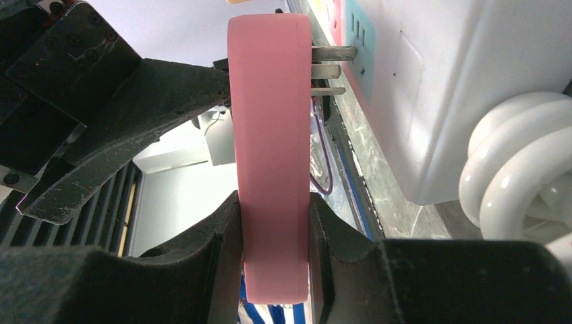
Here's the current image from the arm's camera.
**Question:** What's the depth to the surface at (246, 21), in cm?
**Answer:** 10.2 cm

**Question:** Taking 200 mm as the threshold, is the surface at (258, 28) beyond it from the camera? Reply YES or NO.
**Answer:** NO

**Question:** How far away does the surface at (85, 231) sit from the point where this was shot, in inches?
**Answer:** 119.3 in

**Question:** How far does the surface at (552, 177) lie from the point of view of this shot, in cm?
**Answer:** 5.0 cm

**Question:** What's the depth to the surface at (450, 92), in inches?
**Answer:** 2.4 in

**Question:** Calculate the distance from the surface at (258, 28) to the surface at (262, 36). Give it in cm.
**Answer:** 0.3 cm

